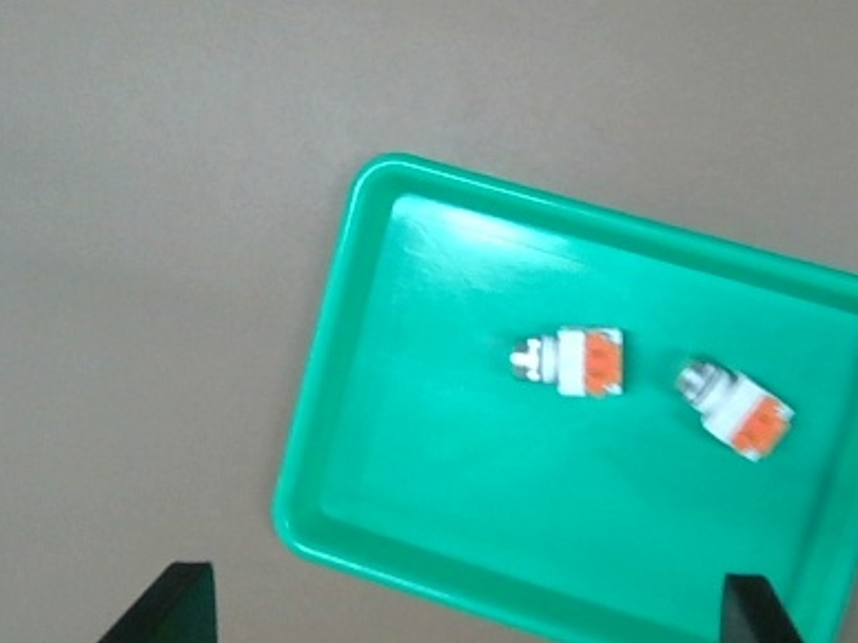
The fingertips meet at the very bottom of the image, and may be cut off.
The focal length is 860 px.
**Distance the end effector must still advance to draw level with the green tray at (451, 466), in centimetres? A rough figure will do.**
36

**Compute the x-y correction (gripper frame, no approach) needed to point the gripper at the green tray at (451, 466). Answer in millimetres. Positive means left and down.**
35, 74

